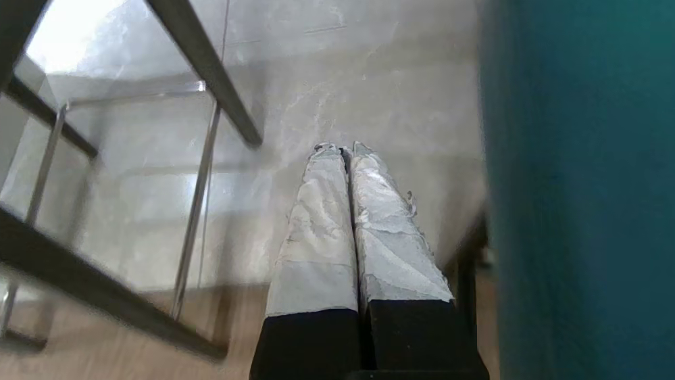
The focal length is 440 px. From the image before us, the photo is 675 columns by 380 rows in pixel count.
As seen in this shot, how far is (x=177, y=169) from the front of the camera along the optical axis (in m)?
0.907

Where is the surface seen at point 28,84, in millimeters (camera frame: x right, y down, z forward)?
(-805, -275, 1076)

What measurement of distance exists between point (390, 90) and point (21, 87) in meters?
0.718

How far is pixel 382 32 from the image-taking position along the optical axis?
103.7 centimetres

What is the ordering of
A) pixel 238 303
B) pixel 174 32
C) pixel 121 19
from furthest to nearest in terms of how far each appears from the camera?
pixel 121 19 > pixel 238 303 > pixel 174 32

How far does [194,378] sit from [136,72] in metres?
0.741

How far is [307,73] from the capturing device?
39.33 inches

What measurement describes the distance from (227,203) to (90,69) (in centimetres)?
57.5

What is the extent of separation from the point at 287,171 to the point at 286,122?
12.2cm

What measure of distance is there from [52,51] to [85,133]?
33.8 centimetres

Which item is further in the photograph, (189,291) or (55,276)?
(189,291)

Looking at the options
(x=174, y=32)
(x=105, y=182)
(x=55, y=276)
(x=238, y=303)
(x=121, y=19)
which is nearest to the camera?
(x=55, y=276)

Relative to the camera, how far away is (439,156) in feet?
2.852

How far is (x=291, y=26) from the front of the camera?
1073mm

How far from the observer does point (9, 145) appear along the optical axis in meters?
0.986

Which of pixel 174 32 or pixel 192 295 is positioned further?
pixel 192 295

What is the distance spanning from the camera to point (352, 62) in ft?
3.289

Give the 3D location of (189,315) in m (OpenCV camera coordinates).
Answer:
(-0.264, 0.223, 0.765)

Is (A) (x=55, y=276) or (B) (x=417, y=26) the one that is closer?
(A) (x=55, y=276)

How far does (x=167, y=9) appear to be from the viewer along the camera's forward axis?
0.564 m

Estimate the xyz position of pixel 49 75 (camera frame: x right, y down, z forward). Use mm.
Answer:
(-754, -300, 1087)

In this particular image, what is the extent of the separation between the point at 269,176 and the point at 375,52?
38.8cm

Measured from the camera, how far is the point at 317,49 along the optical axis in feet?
3.384
